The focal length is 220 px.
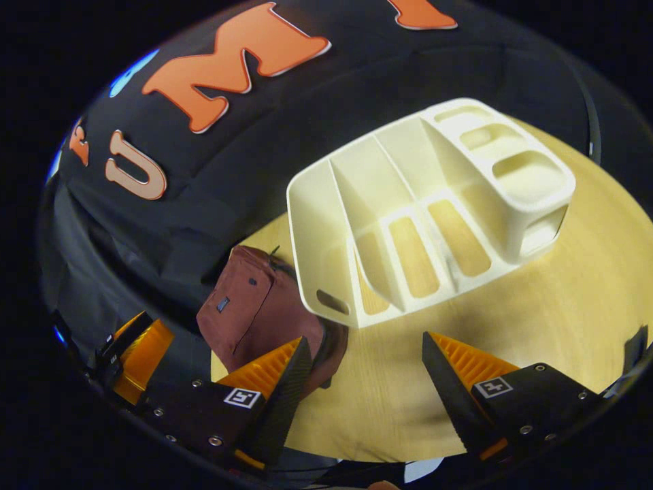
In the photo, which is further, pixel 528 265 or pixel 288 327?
pixel 288 327

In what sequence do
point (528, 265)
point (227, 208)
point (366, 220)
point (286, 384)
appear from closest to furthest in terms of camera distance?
point (286, 384)
point (528, 265)
point (366, 220)
point (227, 208)

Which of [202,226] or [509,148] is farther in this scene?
[202,226]

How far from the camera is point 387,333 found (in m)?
0.29

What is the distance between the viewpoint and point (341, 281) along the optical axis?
0.35 meters

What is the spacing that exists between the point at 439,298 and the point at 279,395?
0.856 feet

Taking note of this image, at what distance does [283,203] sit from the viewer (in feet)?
2.01

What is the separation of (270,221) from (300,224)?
1.176 ft

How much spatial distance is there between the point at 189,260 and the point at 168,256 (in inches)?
3.51

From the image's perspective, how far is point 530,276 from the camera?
0.20 m

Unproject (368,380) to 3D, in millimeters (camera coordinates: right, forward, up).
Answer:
(54, 264, -229)

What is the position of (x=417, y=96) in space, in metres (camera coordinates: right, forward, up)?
(0.180, 0.342, 0.369)

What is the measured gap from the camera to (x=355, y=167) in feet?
0.98

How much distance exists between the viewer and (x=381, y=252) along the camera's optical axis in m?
0.35

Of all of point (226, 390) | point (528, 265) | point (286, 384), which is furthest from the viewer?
point (528, 265)

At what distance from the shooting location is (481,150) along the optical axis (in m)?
0.18

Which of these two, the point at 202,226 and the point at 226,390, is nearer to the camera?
the point at 226,390

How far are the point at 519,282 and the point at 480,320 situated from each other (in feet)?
0.27

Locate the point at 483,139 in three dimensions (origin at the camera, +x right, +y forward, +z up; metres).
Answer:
(0.182, 0.184, 0.148)

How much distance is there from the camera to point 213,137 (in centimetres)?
37.8

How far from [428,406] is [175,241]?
2.642 feet

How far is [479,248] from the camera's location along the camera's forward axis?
26.6 cm

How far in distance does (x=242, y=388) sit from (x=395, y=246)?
327 millimetres
